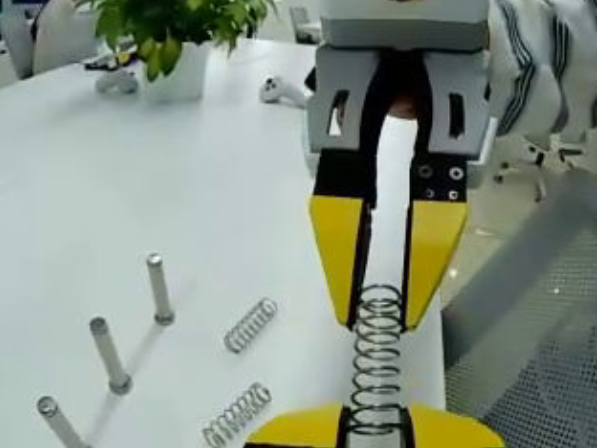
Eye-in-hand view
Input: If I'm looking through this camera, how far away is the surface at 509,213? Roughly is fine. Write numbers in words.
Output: two thousand two hundred seventy-nine millimetres
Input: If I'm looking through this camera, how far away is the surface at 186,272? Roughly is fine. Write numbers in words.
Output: three hundred fifty-two millimetres
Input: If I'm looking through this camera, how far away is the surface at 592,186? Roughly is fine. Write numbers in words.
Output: two hundred twenty-six millimetres
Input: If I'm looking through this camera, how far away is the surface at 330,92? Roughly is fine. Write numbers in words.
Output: one hundred seventy-four millimetres
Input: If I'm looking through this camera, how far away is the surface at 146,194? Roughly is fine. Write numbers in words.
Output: four hundred sixty-six millimetres
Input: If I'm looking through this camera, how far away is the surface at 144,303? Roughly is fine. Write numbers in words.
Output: three hundred thirteen millimetres
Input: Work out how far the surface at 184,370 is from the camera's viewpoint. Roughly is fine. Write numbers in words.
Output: two hundred sixty-one millimetres
